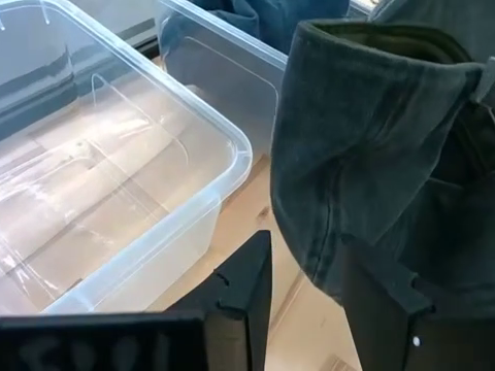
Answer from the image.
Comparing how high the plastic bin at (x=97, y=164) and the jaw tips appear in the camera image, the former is higher.
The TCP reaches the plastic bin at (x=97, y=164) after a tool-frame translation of 0.210m to the left, 0.044m down and 0.256m forward.
